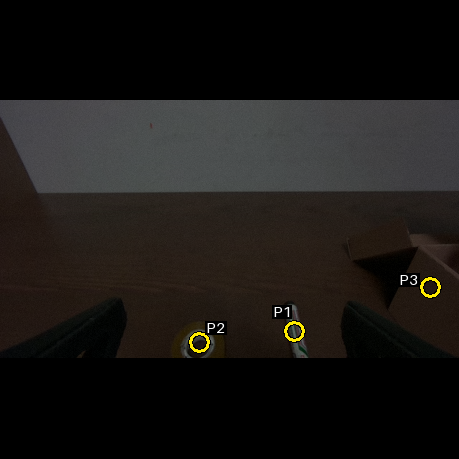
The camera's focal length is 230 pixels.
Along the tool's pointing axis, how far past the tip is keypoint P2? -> 105mm or so.
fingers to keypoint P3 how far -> I'd put it at 225mm.
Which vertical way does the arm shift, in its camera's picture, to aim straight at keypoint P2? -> Needs to go down.
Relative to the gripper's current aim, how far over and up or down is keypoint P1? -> 69mm right and 139mm down in the gripper's frame.
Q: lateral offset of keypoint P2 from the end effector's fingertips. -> 35mm left to line up with keypoint P2.
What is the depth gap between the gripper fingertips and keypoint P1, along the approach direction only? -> Roughly 108mm ahead of the tips.
